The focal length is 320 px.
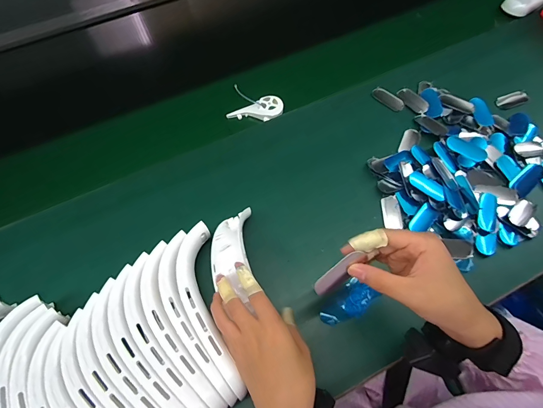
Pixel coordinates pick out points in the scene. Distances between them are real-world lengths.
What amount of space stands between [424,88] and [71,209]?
0.617m

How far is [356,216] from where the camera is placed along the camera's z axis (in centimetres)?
46.4

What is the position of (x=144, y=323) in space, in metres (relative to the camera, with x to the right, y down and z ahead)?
(-0.142, 0.132, 0.355)

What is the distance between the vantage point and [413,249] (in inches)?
11.13

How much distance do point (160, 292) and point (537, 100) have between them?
2.434 ft

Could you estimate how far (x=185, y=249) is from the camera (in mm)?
393

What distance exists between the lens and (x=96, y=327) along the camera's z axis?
35.5cm

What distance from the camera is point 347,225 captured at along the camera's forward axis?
0.460m

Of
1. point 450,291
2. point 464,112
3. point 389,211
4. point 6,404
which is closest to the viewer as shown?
point 450,291

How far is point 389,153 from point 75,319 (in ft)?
1.572

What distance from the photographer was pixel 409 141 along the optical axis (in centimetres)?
49.8

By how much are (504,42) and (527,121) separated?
0.264m

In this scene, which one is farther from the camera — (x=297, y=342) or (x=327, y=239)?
(x=327, y=239)

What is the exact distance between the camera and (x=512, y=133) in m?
0.487

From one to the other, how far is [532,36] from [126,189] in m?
0.813

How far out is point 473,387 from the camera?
334mm

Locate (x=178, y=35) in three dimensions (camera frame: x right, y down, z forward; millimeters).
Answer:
(-526, -950, 1806)

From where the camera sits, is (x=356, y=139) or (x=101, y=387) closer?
(x=101, y=387)

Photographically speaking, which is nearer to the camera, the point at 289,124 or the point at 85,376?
the point at 85,376

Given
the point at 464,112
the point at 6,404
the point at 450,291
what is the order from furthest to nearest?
the point at 464,112
the point at 6,404
the point at 450,291

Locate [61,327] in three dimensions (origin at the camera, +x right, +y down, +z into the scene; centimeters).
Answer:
(-23.6, 13.9, 35.8)

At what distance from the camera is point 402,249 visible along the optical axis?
291 mm

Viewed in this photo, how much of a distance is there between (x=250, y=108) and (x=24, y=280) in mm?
413
